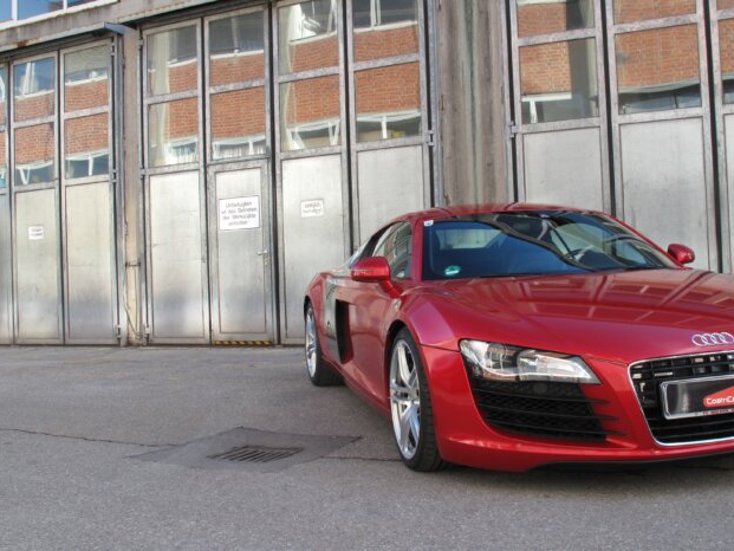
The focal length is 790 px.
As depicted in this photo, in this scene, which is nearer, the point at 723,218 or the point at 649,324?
the point at 649,324

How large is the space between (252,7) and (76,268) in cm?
511

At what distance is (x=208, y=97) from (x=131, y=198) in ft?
6.73

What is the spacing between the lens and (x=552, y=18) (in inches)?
384

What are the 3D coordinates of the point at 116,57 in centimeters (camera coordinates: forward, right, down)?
(1278, -395, -344)

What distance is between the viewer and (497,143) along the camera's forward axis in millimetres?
9897

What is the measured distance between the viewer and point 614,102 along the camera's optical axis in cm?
940

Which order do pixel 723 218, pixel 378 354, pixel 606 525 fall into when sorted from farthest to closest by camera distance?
pixel 723 218 > pixel 378 354 > pixel 606 525

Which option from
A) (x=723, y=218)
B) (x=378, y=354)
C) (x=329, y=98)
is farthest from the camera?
(x=329, y=98)

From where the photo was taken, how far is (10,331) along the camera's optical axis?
14.0m

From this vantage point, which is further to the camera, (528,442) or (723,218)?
(723,218)

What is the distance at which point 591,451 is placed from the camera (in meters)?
3.23

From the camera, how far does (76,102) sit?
1326cm

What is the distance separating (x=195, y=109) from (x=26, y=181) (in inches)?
148

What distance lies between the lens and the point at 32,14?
13.8 m

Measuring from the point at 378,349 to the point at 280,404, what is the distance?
198 cm

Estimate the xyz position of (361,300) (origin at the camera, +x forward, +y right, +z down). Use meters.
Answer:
(5.10, -0.04, 0.16)

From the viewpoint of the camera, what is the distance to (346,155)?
10926 millimetres

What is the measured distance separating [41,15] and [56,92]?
4.39 ft

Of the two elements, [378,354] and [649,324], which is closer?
[649,324]

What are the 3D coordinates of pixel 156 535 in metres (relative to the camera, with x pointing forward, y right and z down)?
(3.28, -0.85, 1.06)

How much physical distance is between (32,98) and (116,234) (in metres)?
3.08

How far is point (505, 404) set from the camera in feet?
11.2
